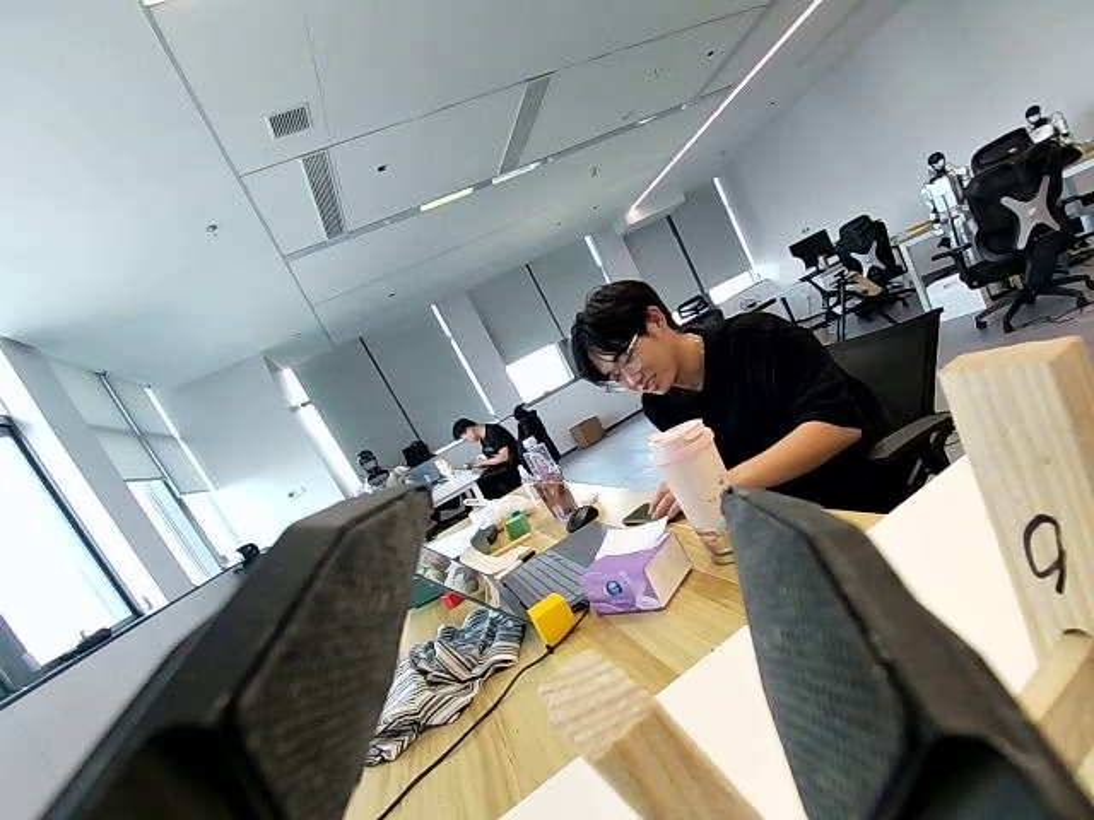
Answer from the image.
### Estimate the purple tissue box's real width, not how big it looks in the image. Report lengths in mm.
73 mm

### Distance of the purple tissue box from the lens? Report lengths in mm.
651 mm

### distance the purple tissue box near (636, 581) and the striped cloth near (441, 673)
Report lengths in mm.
306 mm

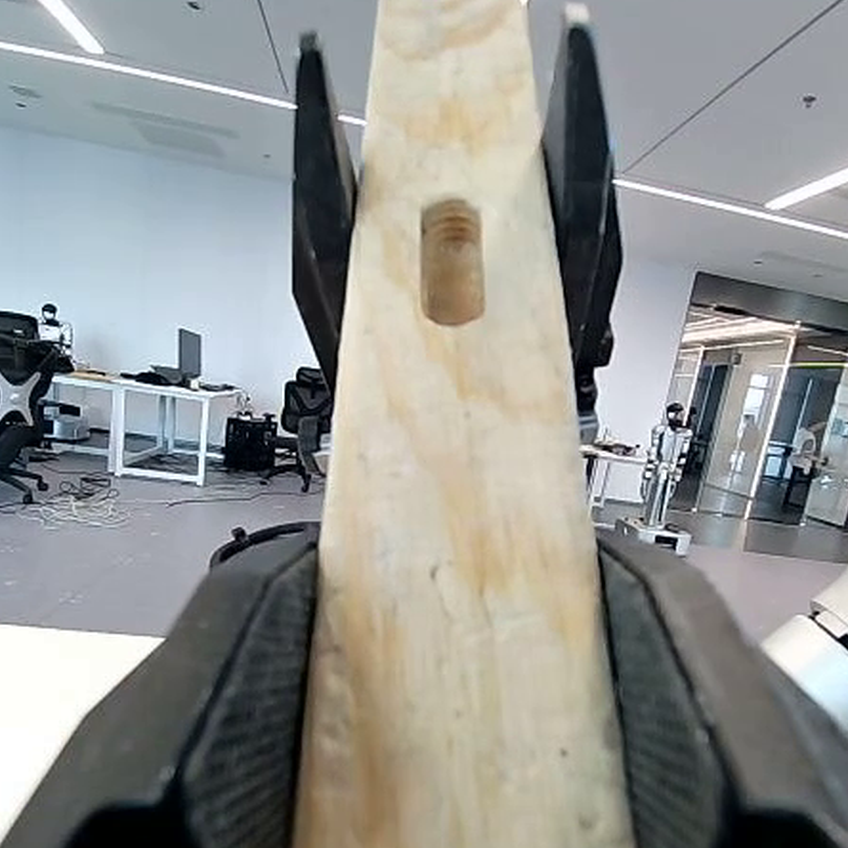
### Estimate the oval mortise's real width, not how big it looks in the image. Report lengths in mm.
11 mm

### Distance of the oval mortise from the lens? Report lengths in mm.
104 mm

